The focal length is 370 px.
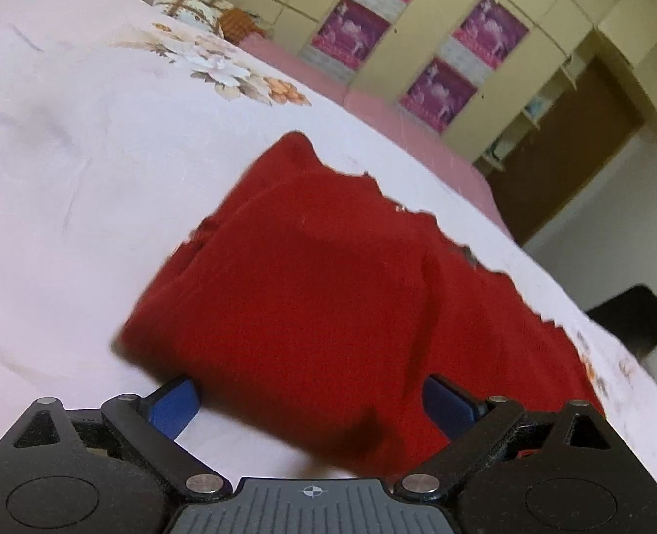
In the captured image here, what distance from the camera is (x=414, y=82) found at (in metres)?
2.326

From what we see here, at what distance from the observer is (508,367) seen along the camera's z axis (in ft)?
0.792

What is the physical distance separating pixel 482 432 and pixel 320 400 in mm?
79

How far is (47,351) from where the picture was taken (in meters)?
0.108

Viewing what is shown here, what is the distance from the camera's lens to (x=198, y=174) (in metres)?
0.232

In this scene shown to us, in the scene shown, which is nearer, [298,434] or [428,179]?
[298,434]

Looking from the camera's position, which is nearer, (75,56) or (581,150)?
(75,56)

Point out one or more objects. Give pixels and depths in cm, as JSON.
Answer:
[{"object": "garment", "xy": [313, 293], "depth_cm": 18.0}]

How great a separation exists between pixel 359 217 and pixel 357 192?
0.105 ft

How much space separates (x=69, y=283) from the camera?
0.131 metres

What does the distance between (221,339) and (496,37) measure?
9.004 feet

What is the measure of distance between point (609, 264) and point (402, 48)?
231.1 cm

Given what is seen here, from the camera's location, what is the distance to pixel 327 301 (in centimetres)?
18.2

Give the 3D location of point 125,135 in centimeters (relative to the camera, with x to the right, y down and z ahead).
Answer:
(-13.9, -9.4, 21.6)

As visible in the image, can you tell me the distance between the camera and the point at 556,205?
308.6cm

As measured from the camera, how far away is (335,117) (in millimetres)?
466

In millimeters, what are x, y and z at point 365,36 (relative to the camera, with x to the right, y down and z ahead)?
(267, -1596, 2177)
